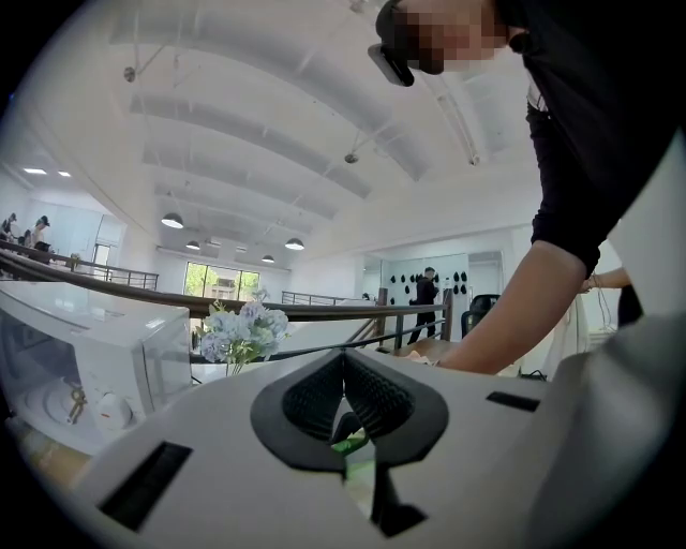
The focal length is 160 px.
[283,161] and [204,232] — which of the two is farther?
[204,232]

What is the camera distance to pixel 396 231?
10.660ft

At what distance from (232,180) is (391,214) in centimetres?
380.9

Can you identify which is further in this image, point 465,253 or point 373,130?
point 465,253

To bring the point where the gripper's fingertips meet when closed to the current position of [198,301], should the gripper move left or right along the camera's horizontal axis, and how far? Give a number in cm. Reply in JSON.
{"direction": "left", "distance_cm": 49.2}

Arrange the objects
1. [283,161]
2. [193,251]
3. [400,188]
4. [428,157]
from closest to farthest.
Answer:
[428,157] → [283,161] → [400,188] → [193,251]

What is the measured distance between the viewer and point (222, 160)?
8.503 ft

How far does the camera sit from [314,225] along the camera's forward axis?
5.39 meters

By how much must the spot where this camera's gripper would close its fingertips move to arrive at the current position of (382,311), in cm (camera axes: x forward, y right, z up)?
(90.4, 24.6, -19.7)

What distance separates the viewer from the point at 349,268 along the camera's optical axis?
4452mm

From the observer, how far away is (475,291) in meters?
3.61

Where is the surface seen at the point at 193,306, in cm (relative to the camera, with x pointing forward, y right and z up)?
(42.0, -49.6, -11.1)

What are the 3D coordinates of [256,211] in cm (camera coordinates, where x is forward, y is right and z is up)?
(442.7, -261.9, 186.3)

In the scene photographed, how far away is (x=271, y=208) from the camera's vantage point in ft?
14.21

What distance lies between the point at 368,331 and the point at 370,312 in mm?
2388

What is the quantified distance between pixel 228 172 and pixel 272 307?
4.17 metres

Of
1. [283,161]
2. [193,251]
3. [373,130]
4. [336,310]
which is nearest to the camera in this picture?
[336,310]

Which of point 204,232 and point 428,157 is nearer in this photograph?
point 428,157

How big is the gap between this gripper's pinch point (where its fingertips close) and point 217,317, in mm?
251

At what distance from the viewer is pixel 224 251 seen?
5113 millimetres

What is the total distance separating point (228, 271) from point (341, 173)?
17.289 ft

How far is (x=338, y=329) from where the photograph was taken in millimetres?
2641

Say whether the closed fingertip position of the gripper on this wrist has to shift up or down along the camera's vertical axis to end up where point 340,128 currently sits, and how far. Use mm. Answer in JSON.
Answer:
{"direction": "up", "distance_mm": 2394}

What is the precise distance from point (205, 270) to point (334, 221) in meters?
5.10

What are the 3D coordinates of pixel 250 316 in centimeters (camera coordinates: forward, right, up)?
(23.6, -14.9, -7.1)

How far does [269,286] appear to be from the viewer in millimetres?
5965

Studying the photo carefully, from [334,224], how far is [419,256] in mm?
2709
